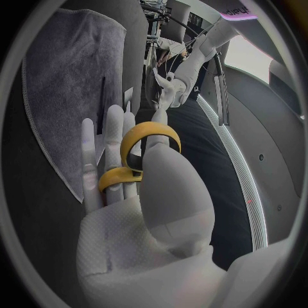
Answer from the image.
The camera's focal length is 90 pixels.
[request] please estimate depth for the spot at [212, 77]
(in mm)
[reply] 1648
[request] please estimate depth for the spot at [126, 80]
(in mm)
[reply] 325
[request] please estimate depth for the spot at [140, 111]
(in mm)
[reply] 1506
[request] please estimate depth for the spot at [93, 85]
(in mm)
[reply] 142
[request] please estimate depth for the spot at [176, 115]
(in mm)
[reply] 1730
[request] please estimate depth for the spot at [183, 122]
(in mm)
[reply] 1628
